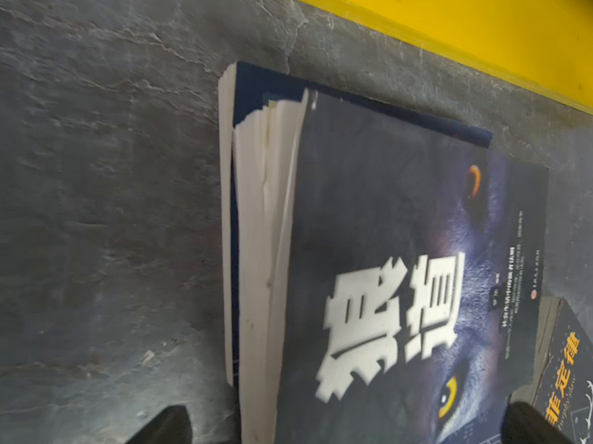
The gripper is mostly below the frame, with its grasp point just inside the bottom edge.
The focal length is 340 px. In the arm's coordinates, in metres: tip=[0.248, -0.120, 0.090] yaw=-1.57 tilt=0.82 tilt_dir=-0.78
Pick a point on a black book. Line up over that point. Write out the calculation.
Black book: pixel (391, 223)
Spot straight below the gripper: (292, 400)
Error right in the image ≈ 0.038 m
Error up in the image ≈ 0.058 m
Image right, in the arm's axes = (cos(yaw), sin(yaw)) = (cos(-1.57), sin(-1.57)) = (0.001, -1.000)
Image up, in the arm's axes = (-sin(yaw), cos(yaw)) = (1.000, 0.001)
Move = error right * image right + error up * image up = 0.038 * (0.001, -1.000) + 0.058 * (1.000, 0.001) = (0.058, -0.038) m
Goal = tip + move = (0.248, -0.120) + (0.058, -0.038) = (0.306, -0.158) m
Distance to move = sqrt(0.058^2 + (-0.038)^2) = 0.069 m
Lined up before the move (within 0.02 m)? 0.069 >= 0.02, so no
